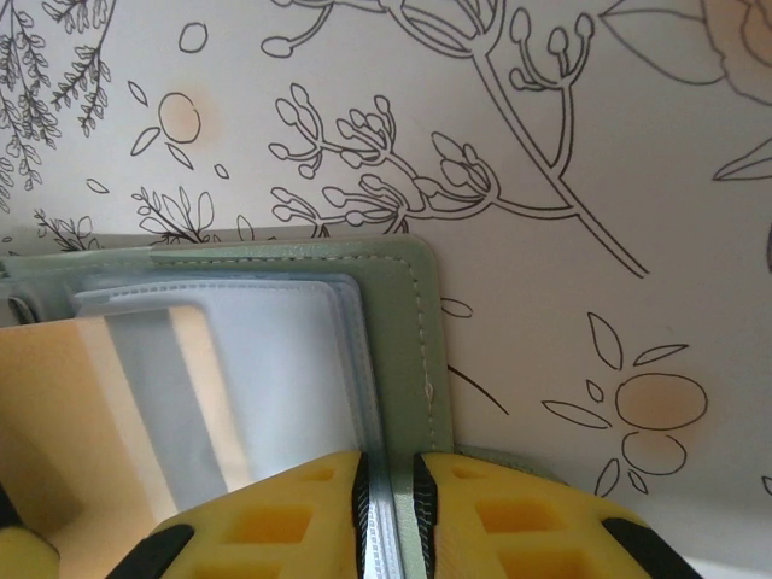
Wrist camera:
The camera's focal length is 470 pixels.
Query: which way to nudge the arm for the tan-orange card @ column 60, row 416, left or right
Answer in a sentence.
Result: To bring the tool in line with the tan-orange card @ column 60, row 416, nudge it left.
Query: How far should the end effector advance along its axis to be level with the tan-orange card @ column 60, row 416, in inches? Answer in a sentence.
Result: Along the gripper's pointing direction, the tan-orange card @ column 60, row 416 lies ahead of the fingertips by 0.5 inches.
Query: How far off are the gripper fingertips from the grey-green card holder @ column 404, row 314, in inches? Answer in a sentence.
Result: The separation between the fingertips and the grey-green card holder @ column 404, row 314 measures 1.3 inches.
